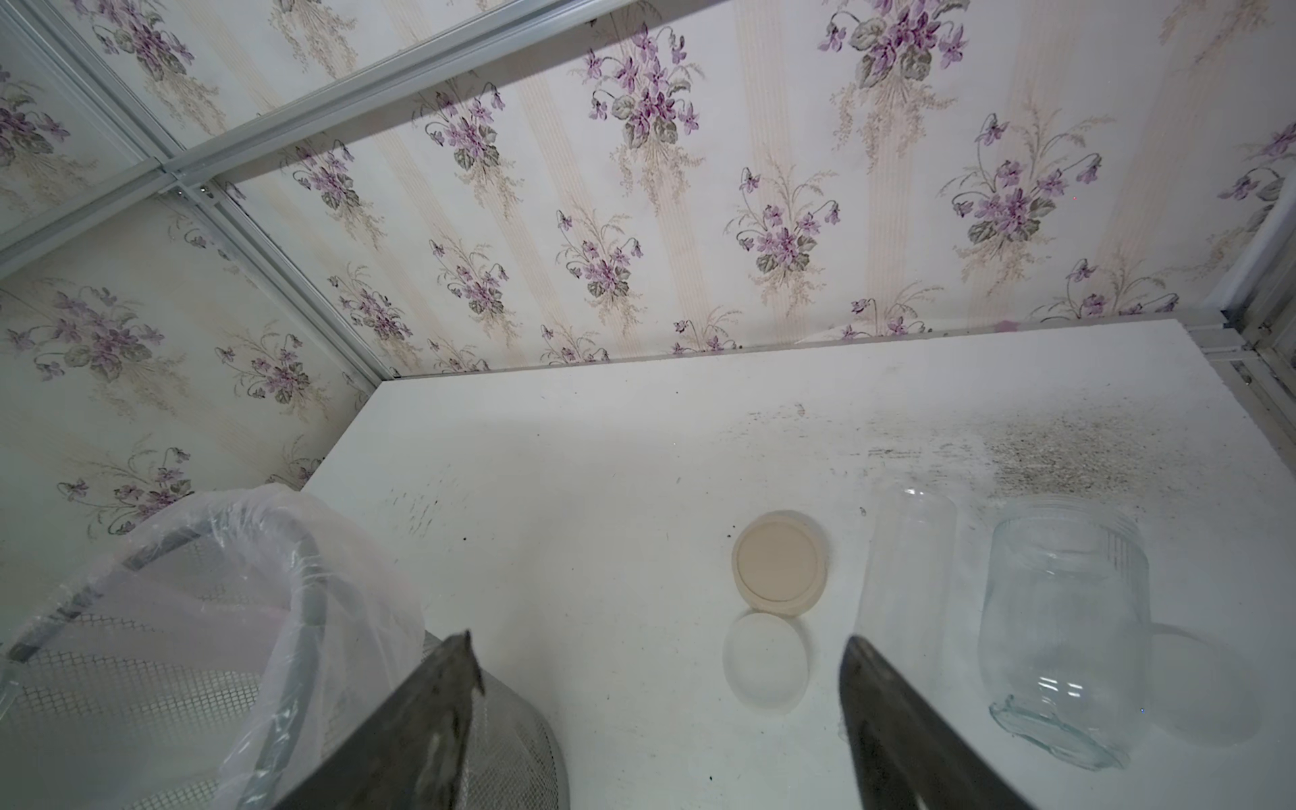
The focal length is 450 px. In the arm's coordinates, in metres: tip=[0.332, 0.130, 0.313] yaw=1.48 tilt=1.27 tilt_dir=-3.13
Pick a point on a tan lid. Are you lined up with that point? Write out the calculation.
Tan lid: pixel (780, 552)
Where the gripper would land if lowered straight down: below the picture
Gap right in the picture ≈ 0.024 m
Gap up in the picture ≈ 0.172 m
Picture right, in the arm's axes = (cos(yaw), sin(yaw)) = (cos(1.48), sin(1.48)) = (0.091, 0.996)
Picture up, in the arm's axes = (-sin(yaw), cos(yaw)) = (-0.996, 0.091)
Move = gap right × picture right + gap up × picture up = 0.024 × (0.091, 0.996) + 0.172 × (-0.996, 0.091) = (-0.169, 0.040) m
New position = tip + move = (0.332, 0.130) + (-0.169, 0.040) = (0.163, 0.170) m
Length of the move = √((-0.169)² + 0.040²) = 0.174 m
Lined up (within 0.02 m)? 0.174 ≥ 0.02, so no
